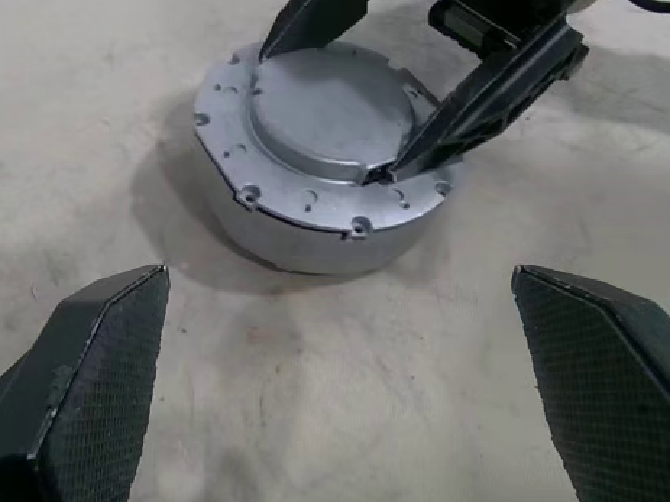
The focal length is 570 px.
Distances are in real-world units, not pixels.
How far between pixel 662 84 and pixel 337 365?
0.217 m

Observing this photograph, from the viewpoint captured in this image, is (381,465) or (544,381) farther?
(381,465)

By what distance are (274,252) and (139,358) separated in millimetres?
101

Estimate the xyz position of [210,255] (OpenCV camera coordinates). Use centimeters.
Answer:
(-4.3, 0.1, 19.3)

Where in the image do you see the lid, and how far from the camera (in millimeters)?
(324, 152), 179 millimeters

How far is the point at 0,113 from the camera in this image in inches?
8.44

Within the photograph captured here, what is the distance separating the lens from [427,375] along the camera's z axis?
0.179 m

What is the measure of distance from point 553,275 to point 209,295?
0.118 m

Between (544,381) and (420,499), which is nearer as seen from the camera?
(544,381)

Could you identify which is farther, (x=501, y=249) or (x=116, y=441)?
(x=501, y=249)

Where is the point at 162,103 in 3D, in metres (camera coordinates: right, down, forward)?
(-0.071, -0.061, 0.230)

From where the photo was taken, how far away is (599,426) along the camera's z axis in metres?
0.079

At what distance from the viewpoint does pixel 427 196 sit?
0.601 feet

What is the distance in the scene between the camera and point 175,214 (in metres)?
0.200

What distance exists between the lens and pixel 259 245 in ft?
0.608

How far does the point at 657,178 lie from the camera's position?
24.0 cm

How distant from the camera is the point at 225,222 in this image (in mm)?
190

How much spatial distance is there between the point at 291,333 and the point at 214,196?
0.052 m
